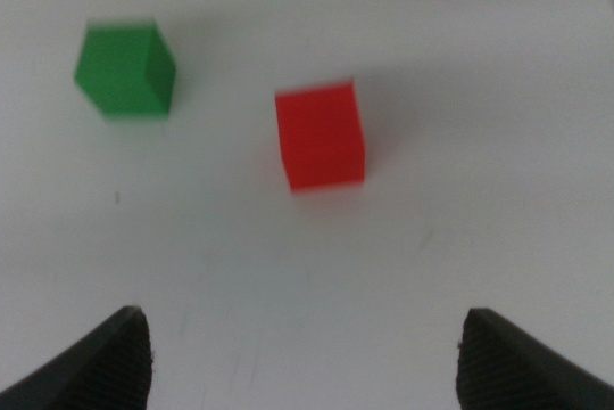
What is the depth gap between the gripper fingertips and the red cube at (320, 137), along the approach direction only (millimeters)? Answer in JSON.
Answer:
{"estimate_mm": 194}
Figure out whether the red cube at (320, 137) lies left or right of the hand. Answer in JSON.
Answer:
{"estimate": "right"}
